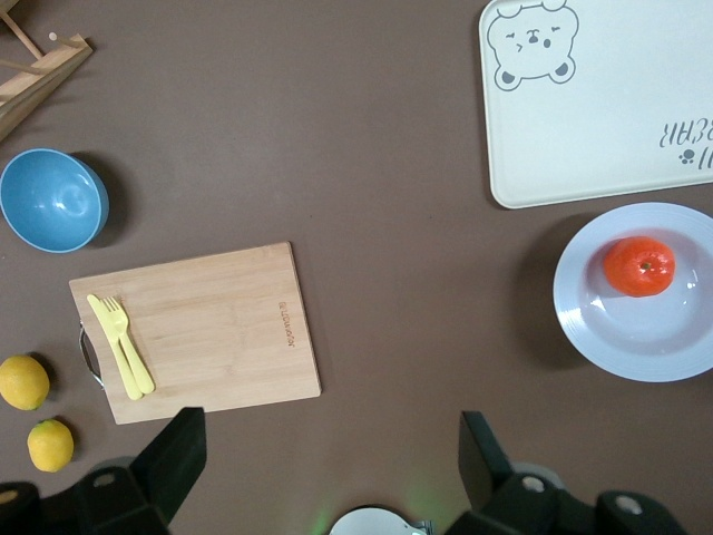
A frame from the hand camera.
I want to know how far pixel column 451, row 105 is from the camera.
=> 57 cm
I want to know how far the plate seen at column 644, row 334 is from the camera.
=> 63 cm
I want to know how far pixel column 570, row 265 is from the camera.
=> 60 cm
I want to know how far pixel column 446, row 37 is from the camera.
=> 55 cm
